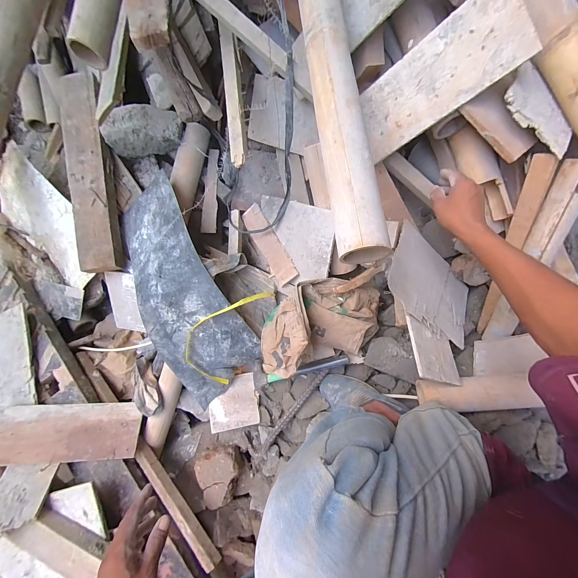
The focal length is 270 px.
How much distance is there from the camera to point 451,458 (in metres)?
0.30

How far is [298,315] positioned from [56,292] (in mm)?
767

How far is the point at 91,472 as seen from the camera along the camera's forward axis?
2.078 ft

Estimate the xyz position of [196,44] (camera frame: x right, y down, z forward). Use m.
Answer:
(-0.236, -0.627, 0.685)

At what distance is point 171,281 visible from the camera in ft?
2.00

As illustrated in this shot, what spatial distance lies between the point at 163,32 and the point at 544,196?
704 mm

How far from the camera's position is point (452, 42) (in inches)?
16.24

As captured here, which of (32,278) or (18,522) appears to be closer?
(18,522)

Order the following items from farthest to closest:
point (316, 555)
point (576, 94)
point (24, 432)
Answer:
point (24, 432), point (576, 94), point (316, 555)

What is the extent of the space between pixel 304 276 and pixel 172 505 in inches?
23.96

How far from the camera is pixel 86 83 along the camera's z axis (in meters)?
0.72

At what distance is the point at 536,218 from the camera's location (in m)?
0.46

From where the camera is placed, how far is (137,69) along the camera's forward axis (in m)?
0.80

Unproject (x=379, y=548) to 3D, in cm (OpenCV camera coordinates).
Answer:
(5.8, 16.7, 17.2)

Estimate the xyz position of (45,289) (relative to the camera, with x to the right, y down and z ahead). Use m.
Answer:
(-0.753, 0.001, 0.828)

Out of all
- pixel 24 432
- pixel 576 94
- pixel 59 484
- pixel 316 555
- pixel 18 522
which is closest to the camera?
pixel 316 555

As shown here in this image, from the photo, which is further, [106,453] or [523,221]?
[106,453]

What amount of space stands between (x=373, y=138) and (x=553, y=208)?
323 millimetres

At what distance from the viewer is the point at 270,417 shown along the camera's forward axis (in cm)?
68.3

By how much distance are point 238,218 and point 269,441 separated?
585 mm

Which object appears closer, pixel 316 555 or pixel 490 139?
pixel 316 555

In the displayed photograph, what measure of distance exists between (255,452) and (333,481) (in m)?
0.55

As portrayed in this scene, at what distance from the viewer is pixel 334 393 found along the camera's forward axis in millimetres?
619
